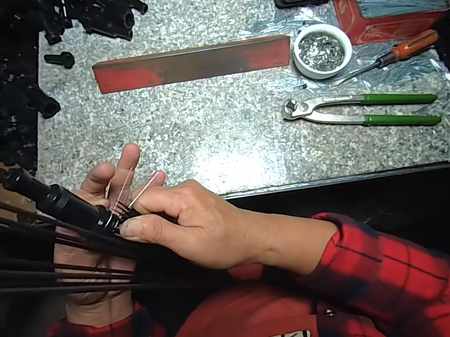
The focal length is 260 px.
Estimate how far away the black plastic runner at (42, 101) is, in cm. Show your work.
Edges: (26, 86), (55, 114)
Physical size across the view: about 5.3 cm
Apparent size = sqrt((55 - 26)^2 + (114 - 86)^2) = 40 px
Distance from the camera = focal length * physical size / apparent size = 260 * 5.3 / 40 = 34.5 cm
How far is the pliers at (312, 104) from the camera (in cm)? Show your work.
Edges: (282, 115), (438, 116)
Physical size across the view: about 20.3 cm
Apparent size = sqrt((438 - 282)^2 + (116 - 115)^2) = 156 px
Distance from the camera = focal length * physical size / apparent size = 260 * 20.3 / 156 = 33.8 cm
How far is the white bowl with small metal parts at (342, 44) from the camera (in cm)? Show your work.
Edges: (292, 51), (352, 51)
Physical size across the view: about 8.1 cm
Apparent size = 352 - 292 = 60 px
Distance from the camera = focal length * physical size / apparent size = 260 * 8.1 / 60 = 35.1 cm
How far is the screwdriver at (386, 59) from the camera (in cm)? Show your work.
Edges: (330, 87), (437, 32)
Physical size across the view: about 16.1 cm
Apparent size = sqrt((437 - 330)^2 + (87 - 32)^2) = 120 px
Distance from the camera = focal length * physical size / apparent size = 260 * 16.1 / 120 = 34.9 cm
